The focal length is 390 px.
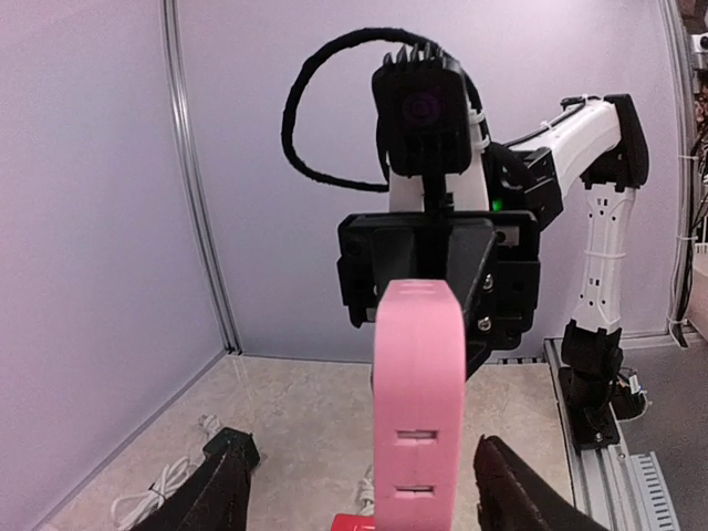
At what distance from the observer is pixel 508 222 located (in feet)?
0.58

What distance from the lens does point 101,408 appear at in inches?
22.29

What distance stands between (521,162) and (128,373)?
0.73 m

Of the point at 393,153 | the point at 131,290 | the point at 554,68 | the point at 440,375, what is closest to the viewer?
the point at 440,375

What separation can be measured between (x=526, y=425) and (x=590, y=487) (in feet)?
0.50

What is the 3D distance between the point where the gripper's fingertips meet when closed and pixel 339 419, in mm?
552

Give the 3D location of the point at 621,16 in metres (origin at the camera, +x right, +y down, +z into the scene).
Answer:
(0.476, -0.448, 0.483)

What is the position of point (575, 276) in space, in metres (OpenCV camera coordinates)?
(0.430, 0.019, 0.681)

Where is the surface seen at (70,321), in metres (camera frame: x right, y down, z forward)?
(-0.476, 0.092, 0.530)

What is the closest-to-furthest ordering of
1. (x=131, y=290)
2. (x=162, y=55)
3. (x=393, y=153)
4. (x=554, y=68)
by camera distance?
(x=393, y=153)
(x=554, y=68)
(x=131, y=290)
(x=162, y=55)

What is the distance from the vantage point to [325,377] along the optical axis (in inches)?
29.16

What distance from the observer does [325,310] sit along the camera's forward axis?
85.5cm

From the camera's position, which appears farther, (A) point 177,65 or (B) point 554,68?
(A) point 177,65

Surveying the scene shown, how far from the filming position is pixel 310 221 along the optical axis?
79.9cm

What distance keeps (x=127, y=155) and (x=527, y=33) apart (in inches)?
30.66

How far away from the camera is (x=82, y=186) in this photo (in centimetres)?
56.2

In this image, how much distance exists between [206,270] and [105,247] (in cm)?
29.7

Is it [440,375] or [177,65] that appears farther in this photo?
[177,65]

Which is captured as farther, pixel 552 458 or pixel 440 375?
pixel 552 458

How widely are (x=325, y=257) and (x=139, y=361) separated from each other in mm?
437

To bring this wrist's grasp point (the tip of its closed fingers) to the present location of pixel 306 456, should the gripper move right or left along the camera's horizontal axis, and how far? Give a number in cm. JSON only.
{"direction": "left", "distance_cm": 7.3}

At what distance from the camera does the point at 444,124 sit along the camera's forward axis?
145mm

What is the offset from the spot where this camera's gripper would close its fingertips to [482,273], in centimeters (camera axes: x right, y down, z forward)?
(4.7, -4.8, 4.9)

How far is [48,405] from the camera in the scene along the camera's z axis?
46.4 cm

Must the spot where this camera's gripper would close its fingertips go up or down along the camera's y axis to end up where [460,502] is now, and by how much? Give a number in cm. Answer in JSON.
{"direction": "down", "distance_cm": 24.1}

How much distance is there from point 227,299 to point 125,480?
1.702ft

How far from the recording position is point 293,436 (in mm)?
582
